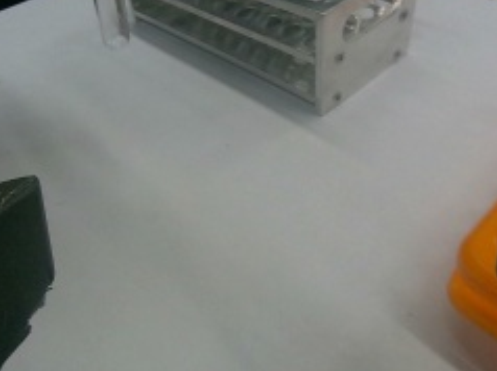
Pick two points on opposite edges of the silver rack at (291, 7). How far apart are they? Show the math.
Physical size ≈ 21.7 cm
Edge pixels: (159, 29), (410, 29)
Apparent size = 410 − 159 = 251 px
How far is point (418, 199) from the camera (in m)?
0.254
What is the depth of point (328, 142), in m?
0.294
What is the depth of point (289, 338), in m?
0.207
